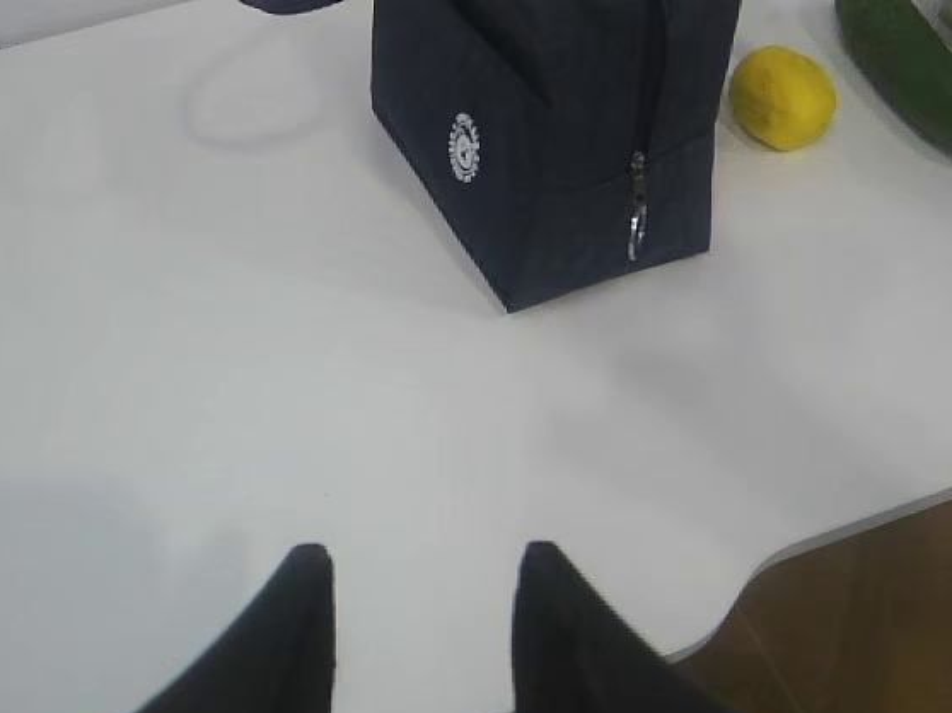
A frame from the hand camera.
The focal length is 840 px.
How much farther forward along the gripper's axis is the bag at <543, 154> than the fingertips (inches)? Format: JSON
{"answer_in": 12}
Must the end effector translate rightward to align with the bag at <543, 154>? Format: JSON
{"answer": true}
